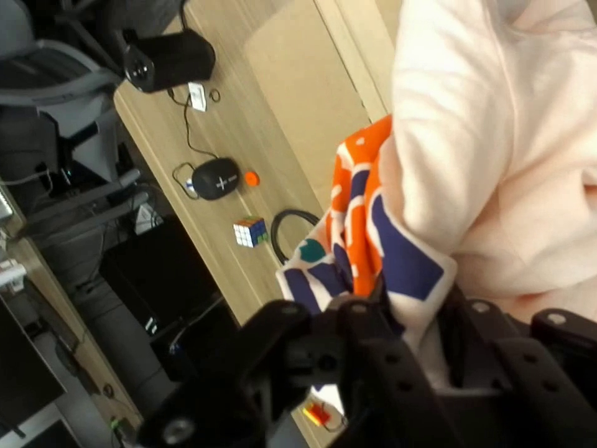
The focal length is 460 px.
Along the camera's viewing axis, the spot at pixel column 99, row 398 is 9.2 feet out.
From the lens, the spot at pixel column 435, row 254 is about 0.4 feet away.
Looking through the camera, the spot at pixel column 71, row 180 is about 8.9 feet away.
